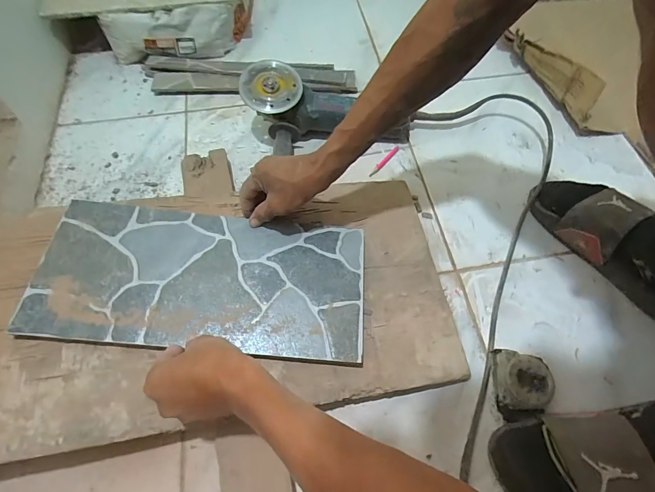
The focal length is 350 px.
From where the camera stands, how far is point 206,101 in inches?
26.38

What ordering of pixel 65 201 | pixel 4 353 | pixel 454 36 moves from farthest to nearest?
pixel 65 201, pixel 4 353, pixel 454 36

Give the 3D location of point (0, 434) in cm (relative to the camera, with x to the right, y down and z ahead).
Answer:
(-32.9, 18.9, 35.3)

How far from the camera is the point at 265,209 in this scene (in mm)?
441

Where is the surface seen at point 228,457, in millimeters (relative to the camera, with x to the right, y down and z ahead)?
(-107, 229, 380)

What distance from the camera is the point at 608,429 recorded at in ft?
1.234

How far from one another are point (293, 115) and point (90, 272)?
1.205ft

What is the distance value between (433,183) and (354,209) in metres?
0.155

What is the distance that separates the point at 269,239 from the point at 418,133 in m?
0.350

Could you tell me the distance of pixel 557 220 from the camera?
21.21 inches

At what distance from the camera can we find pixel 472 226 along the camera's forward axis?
561 millimetres

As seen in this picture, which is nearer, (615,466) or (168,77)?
(615,466)

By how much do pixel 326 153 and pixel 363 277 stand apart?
0.167 meters

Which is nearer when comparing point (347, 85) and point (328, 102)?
point (328, 102)

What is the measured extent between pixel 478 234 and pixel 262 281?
0.344 m

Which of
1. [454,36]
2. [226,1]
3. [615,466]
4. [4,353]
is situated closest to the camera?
[454,36]

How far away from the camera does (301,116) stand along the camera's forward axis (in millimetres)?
578

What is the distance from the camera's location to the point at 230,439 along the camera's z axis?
0.390m

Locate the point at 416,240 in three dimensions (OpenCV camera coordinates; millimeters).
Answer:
(134, -9, 525)

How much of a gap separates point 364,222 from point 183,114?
409 mm

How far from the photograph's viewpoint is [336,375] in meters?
0.419

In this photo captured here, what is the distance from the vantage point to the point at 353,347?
0.417 metres

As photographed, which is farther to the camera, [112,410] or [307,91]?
[307,91]
